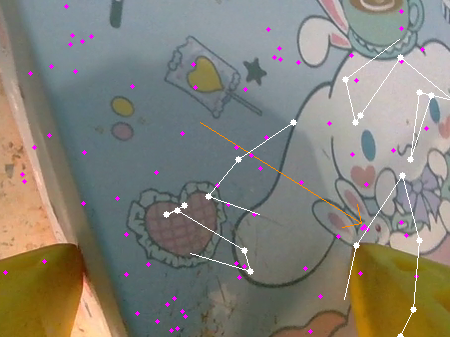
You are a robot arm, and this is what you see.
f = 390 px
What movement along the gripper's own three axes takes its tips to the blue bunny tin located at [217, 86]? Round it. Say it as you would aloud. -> zero centimetres right, four centimetres up, one centimetre forward
